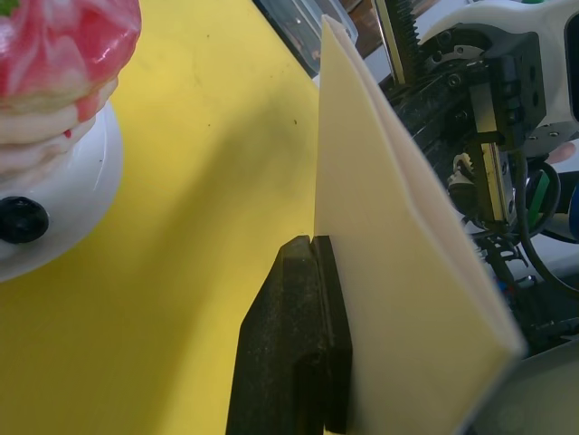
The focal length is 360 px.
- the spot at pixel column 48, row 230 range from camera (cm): 12.0
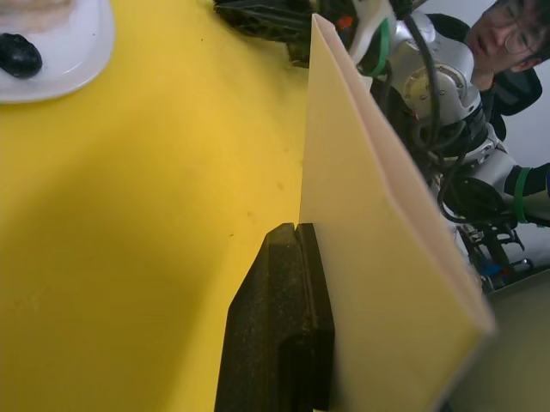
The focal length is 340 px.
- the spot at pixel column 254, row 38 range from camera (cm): 25.1
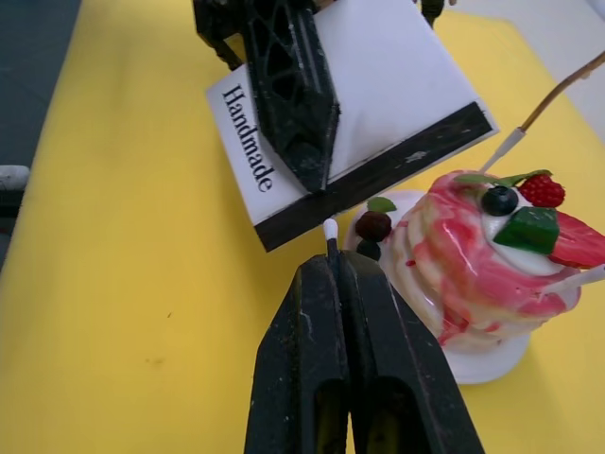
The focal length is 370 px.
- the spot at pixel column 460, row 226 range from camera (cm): 16.9
